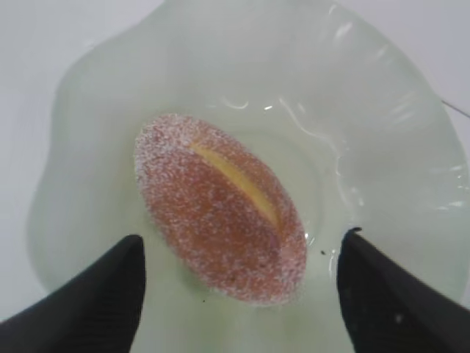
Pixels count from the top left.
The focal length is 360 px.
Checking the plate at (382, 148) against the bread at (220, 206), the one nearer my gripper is the bread.
